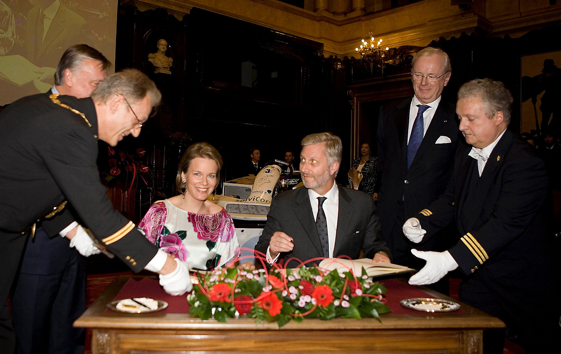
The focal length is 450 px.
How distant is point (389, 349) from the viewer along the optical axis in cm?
145

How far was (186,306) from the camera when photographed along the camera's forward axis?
5.04ft

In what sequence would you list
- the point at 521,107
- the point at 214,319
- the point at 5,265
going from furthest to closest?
the point at 521,107, the point at 5,265, the point at 214,319

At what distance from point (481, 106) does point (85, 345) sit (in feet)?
9.42

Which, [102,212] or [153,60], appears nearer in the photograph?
[102,212]

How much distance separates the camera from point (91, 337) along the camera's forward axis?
3.23m

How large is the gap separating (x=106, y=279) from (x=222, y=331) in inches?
152

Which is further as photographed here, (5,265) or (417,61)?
(417,61)

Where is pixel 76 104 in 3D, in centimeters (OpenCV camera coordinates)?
(-79, -28, 172)

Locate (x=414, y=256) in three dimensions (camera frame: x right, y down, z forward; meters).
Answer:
(0.77, 0.46, 2.58)

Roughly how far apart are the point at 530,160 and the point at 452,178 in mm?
463

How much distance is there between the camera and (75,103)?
5.66ft

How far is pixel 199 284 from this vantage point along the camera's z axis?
1534mm

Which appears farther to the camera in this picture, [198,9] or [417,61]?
[198,9]

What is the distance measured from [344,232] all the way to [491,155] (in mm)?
801

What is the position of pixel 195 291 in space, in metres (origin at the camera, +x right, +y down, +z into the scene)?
(-0.29, 0.39, 1.53)

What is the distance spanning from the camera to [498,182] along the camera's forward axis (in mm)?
2021

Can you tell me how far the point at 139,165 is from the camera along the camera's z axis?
5.69 meters

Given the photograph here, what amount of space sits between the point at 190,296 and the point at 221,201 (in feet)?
6.54

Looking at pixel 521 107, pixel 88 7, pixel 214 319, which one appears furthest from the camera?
pixel 521 107

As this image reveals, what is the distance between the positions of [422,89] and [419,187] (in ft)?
1.94

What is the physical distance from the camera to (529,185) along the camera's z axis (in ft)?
6.34

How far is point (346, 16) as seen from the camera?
10.7 m
